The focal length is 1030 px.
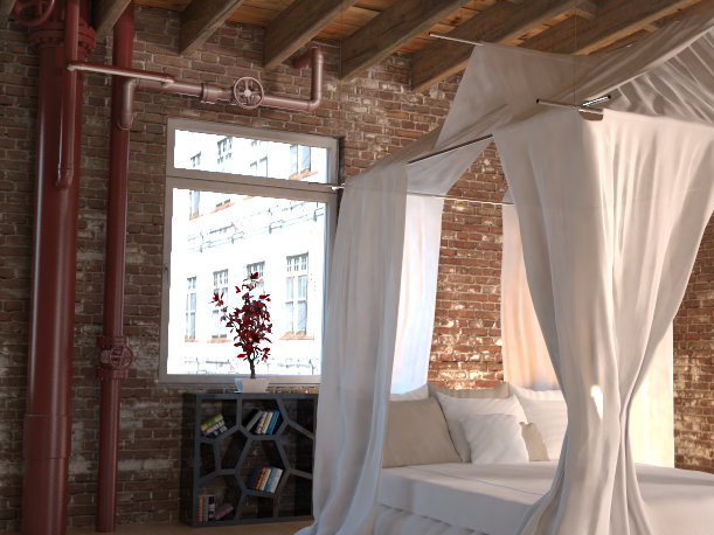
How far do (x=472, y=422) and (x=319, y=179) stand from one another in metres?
2.41

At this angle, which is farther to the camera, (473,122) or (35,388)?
(35,388)

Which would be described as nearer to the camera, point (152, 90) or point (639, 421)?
point (639, 421)

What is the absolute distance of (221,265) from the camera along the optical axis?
23.4 ft

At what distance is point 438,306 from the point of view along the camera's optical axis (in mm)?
7743

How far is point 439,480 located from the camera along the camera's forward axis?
5.09 m

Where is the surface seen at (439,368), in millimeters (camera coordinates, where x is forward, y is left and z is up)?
(7710, -629, -761)

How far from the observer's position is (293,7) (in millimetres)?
6794

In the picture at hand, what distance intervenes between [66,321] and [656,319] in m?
3.63

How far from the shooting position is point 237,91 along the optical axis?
21.9 ft

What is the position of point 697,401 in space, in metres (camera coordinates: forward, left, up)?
(8.13, -2.74, -1.08)

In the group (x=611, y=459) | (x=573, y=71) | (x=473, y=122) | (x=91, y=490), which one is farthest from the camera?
(x=91, y=490)

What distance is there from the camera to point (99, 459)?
638cm

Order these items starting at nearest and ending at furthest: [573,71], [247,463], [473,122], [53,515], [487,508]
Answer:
[487,508] < [573,71] < [473,122] < [53,515] < [247,463]

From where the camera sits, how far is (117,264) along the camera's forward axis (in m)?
6.48

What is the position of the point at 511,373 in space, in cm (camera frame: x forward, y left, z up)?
(649, -99, -67)

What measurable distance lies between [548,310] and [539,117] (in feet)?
2.64

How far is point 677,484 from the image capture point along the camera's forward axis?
489cm

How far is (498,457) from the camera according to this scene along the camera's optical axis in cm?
579

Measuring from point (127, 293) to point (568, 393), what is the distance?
3554mm

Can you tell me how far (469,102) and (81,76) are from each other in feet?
8.37

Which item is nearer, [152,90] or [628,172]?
[628,172]

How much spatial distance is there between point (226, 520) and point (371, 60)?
3206 millimetres
